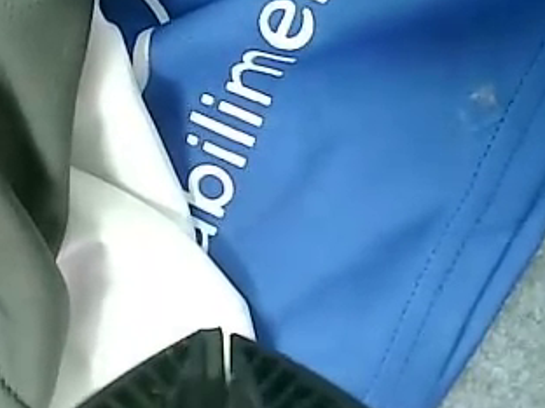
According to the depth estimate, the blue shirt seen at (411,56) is 19.9 centimeters from the camera.
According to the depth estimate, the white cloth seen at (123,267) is 21.1 centimeters from the camera.
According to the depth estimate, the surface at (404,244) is 21.2 centimeters from the camera.
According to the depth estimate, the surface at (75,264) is 20.8 centimeters from the camera.
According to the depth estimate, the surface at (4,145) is 17.5 centimeters from the camera.
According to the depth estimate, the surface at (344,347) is 22.0 centimeters from the camera.
